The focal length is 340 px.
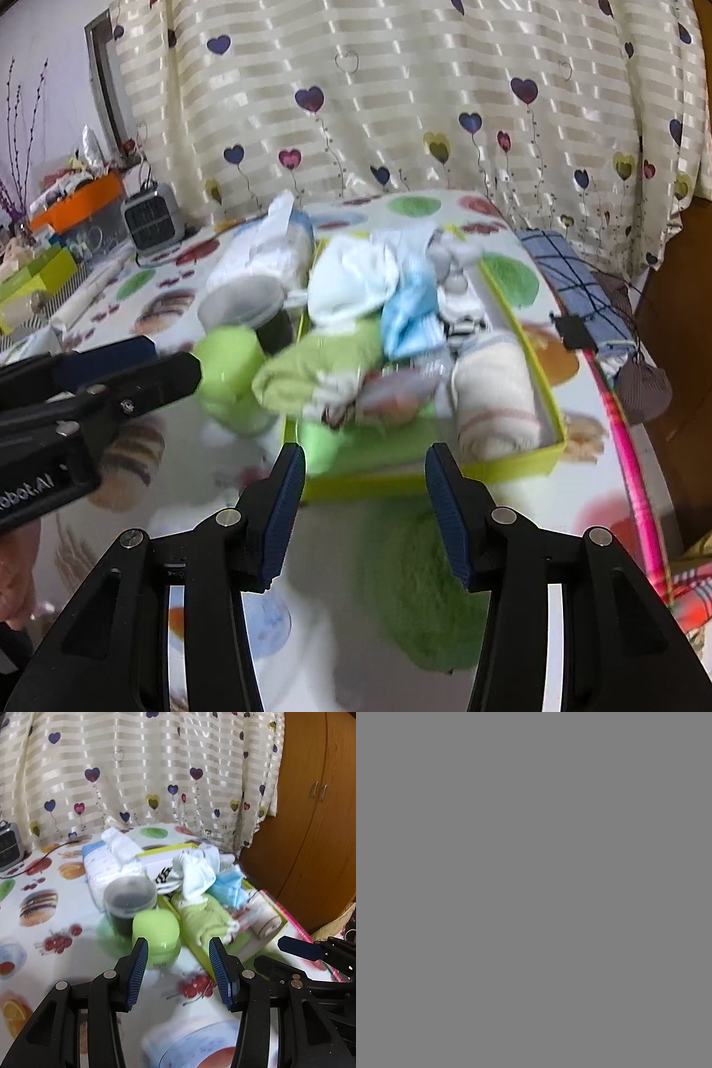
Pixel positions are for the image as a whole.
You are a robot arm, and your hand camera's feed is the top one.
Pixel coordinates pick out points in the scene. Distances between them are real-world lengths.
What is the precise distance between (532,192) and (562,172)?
0.315ft

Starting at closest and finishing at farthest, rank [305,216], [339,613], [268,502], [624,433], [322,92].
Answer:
[268,502], [339,613], [624,433], [305,216], [322,92]

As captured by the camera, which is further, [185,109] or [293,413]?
[185,109]

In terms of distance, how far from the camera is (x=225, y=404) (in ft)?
0.630

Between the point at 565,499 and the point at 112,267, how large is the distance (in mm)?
769

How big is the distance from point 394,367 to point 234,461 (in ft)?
0.412

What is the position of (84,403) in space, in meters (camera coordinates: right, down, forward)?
(-0.083, 0.014, 0.078)

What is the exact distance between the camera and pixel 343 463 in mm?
186

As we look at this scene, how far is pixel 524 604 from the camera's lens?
0.045 m

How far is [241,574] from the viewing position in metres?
0.062

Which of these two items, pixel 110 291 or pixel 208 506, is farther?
pixel 110 291

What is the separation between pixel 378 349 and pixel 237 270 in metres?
0.152

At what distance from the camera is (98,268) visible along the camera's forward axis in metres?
0.650

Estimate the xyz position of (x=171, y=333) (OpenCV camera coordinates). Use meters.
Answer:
(-0.206, -0.027, 0.337)

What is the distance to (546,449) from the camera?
0.142 m

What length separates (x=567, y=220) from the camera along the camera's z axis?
2.169 ft

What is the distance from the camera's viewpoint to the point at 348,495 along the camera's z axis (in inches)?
6.71
